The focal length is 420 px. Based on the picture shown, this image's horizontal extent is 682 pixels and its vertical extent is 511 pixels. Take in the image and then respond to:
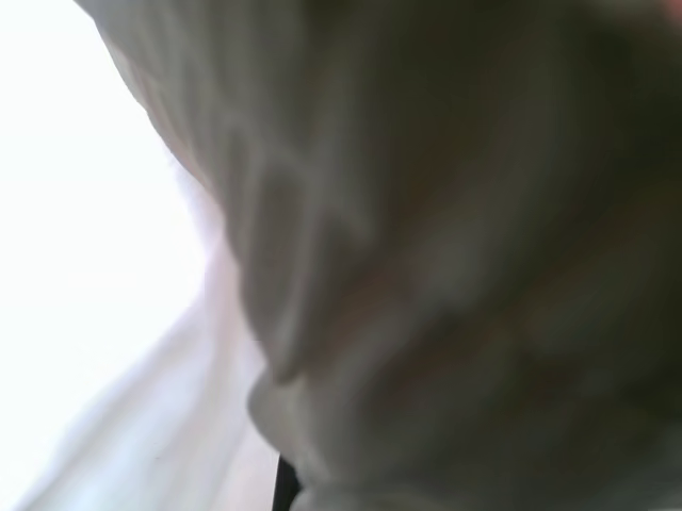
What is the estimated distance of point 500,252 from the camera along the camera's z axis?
3.00 inches

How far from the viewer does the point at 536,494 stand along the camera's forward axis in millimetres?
71

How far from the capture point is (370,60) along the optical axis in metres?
0.086

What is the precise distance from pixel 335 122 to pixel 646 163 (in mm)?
61

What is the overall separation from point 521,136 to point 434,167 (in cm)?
1.6

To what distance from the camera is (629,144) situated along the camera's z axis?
0.241 ft

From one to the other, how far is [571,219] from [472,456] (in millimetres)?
45

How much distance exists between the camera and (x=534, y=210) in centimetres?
7.5

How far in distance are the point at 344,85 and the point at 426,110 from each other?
21 millimetres

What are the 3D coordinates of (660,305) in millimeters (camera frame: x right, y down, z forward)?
(55, 8, 71)

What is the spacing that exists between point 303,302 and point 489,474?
0.176 ft

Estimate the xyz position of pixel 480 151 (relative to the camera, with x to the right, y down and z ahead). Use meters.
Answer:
(0.026, -0.020, 0.077)

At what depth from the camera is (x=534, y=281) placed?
7.5cm

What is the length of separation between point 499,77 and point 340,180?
4.2 centimetres

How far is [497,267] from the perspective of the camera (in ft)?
0.250

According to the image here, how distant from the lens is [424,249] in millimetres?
84

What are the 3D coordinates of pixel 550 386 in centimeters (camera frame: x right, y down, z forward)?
(3.7, 2.2, 7.3)

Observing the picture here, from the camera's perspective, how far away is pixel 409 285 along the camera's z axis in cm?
8.6
